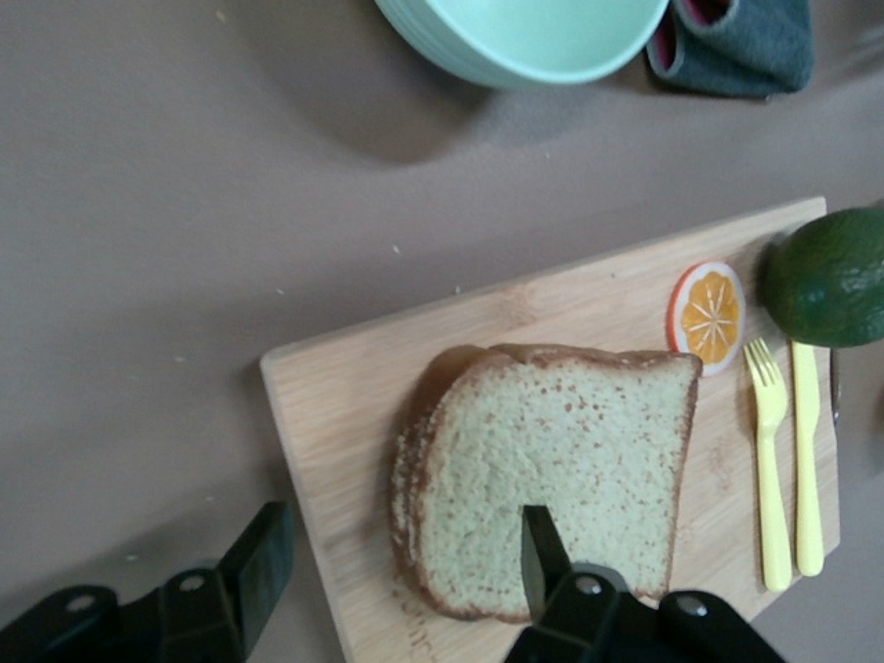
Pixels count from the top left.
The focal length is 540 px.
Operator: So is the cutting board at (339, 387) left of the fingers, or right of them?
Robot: The lateral correction needed for the cutting board at (339, 387) is to the left.
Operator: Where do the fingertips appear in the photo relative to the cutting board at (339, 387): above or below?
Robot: In the photo, the fingertips are below the cutting board at (339, 387).
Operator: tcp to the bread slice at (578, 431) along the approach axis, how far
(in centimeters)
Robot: Ignoring sideways offset, the bread slice at (578, 431) is ahead of the fingertips along the approach axis by 5.4 cm.
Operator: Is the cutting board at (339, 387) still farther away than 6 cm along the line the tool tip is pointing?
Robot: No.
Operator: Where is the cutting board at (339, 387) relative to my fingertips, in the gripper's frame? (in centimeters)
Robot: In gripper coordinates, the offset from the fingertips to the cutting board at (339, 387) is 2.6 cm to the left, 3.8 cm up and 2.8 cm forward.
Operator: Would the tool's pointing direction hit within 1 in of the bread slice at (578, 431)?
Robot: No.
